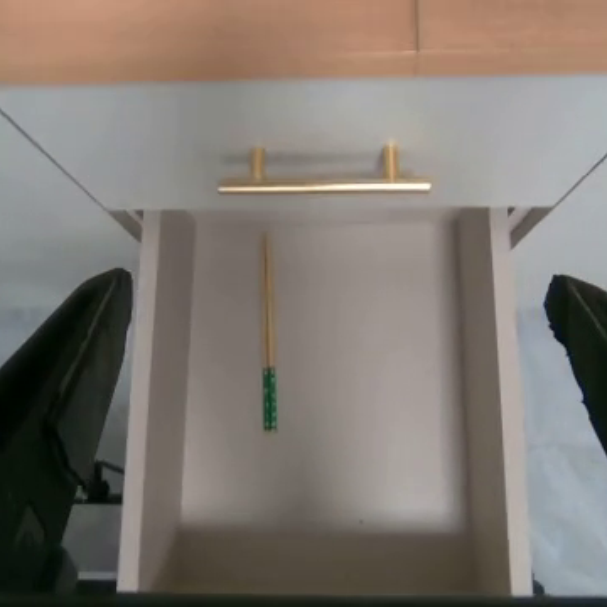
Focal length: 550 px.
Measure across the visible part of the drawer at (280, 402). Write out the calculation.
True span ≈ 37.2 cm
Endpoints: (132, 402), (520, 402)
Apparent span = 520 - 132 = 388 px
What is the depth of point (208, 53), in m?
0.265
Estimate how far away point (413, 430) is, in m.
0.616
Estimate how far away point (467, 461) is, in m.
0.603
